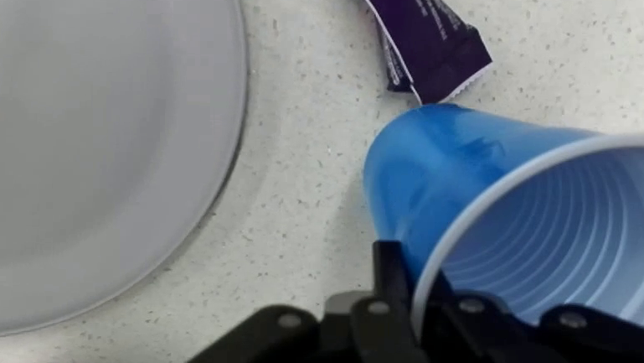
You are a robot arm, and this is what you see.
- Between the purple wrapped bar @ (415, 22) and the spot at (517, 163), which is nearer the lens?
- The spot at (517, 163).
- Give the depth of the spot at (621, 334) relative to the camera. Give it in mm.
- Approximately 117 mm.
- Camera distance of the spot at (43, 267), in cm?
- Approximately 30 cm.
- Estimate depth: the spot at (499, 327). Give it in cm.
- Approximately 12 cm.
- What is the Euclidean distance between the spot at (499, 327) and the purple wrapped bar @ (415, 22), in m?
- Approximately 0.18 m.
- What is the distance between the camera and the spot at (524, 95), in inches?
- Approximately 13 in.
